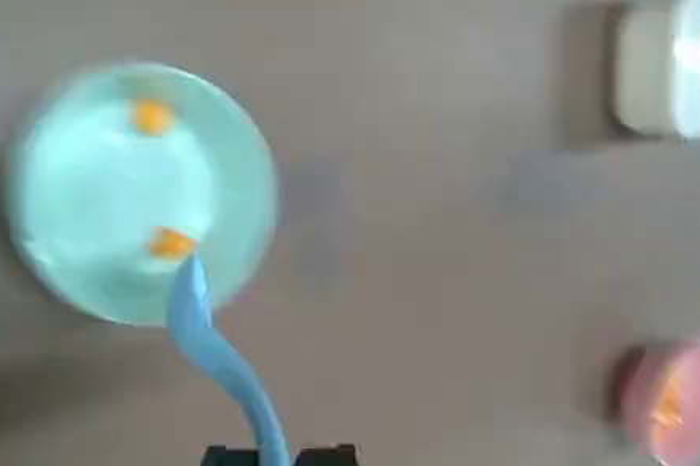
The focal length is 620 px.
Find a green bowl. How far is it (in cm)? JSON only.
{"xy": [45, 205], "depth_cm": 28.3}
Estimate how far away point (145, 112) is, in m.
0.30
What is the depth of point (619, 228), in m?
0.59
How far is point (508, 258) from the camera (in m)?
0.50
